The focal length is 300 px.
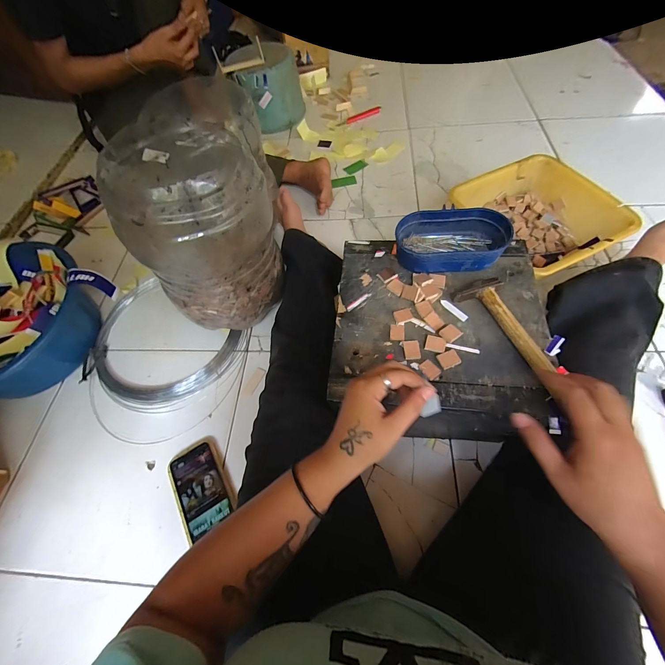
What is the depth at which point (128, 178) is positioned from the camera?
495 millimetres

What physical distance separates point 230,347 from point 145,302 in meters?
0.253

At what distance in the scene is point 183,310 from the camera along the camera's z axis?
57.1cm

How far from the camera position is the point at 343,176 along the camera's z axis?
2.943 feet

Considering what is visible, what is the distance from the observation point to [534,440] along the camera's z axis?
0.268 meters

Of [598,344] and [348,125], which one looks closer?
[598,344]

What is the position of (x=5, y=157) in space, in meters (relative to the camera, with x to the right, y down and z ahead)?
(-1.127, -0.603, 1.027)

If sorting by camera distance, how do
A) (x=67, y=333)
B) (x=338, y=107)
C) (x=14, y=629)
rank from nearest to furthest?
(x=14, y=629) → (x=67, y=333) → (x=338, y=107)

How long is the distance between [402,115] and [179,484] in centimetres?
121.3

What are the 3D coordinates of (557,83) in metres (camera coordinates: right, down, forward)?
(0.783, -0.869, 1.037)

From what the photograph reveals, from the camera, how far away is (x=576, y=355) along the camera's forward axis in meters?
0.489

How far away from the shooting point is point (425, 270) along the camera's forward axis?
44.0 cm

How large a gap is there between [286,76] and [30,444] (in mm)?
1181

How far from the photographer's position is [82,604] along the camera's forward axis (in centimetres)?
45.3

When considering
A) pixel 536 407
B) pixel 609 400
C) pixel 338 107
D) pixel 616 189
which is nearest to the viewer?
pixel 609 400

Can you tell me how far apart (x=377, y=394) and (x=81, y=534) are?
58.8cm

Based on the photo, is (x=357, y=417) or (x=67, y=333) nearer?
(x=357, y=417)

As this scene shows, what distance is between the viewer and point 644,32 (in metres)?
1.474

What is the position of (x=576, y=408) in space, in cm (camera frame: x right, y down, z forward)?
(20.8, 6.5, 25.5)

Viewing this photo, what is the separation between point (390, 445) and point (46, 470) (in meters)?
0.668

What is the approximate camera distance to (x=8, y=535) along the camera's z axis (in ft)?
1.657

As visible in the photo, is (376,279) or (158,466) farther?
(158,466)

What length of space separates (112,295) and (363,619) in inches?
27.17
